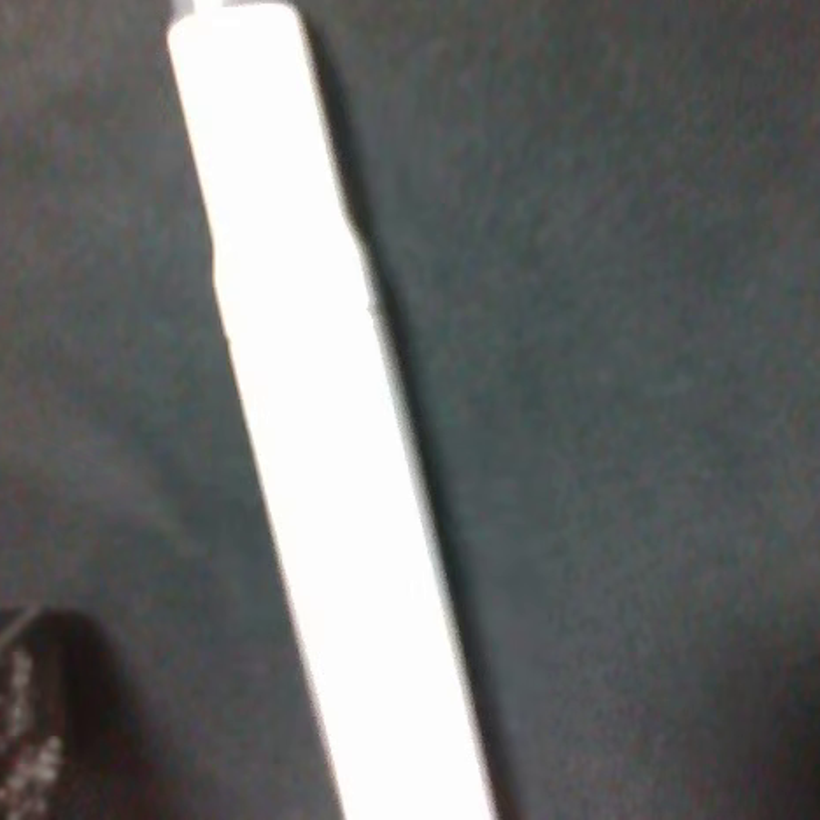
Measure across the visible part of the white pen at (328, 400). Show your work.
Actual size ≈ 1.8 cm
Opposite edges: (245, 420), (397, 384)
Apparent size = √((397 - 245)² + (420 - 384)²) = 156 px
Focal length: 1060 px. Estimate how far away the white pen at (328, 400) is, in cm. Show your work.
Depth = focal length · actual size / apparent size = 1060 · 1.8 / 156 = 12.2 cm
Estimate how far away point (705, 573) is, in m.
0.133
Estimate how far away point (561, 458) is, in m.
0.132
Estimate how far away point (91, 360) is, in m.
0.130
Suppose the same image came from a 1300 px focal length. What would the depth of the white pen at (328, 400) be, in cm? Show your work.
Depth = focal length · actual size / apparent size = 1300 · 1.8 / 156 = 15.0 cm
